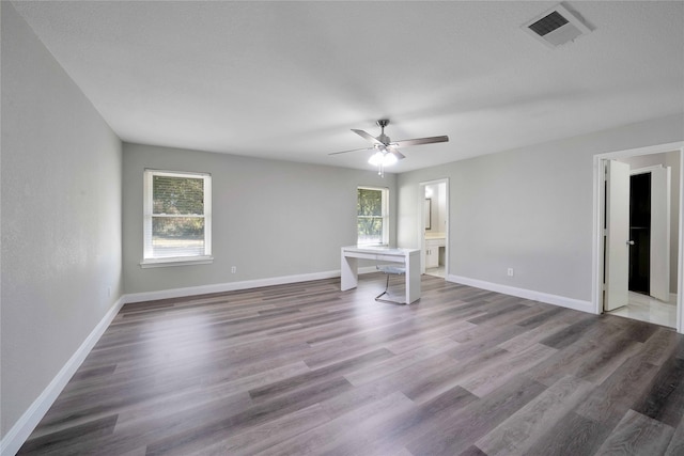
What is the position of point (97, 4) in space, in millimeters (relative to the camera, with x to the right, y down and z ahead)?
(-1339, -1225, 1521)

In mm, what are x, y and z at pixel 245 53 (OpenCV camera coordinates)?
(-691, -1245, 1981)

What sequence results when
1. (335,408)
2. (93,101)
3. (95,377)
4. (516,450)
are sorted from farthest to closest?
(93,101)
(95,377)
(335,408)
(516,450)

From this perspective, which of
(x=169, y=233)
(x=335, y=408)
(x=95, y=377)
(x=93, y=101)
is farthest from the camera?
(x=169, y=233)

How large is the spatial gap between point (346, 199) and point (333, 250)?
1195 mm

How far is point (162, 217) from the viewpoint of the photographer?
4.45 metres

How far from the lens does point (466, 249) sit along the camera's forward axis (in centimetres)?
541

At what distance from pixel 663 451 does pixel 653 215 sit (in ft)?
13.9

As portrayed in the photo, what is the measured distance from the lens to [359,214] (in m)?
6.59

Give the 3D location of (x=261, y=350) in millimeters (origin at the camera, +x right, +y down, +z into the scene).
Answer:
(-782, 1192, 2689)

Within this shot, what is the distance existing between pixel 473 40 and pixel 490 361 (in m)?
2.56

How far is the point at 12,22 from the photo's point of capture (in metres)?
1.52

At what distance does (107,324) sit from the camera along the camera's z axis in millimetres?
3244

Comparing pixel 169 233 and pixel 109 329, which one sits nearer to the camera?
pixel 109 329

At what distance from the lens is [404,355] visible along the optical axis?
2596mm

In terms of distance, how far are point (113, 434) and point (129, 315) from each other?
2.48 meters

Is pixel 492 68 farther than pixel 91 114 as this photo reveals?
No

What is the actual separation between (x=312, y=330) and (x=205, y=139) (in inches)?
121

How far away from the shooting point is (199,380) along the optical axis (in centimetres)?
220

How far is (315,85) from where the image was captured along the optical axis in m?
2.44

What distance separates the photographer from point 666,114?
3.10 m

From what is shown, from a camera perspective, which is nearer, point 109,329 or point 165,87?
point 165,87

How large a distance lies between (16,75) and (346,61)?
6.44 ft
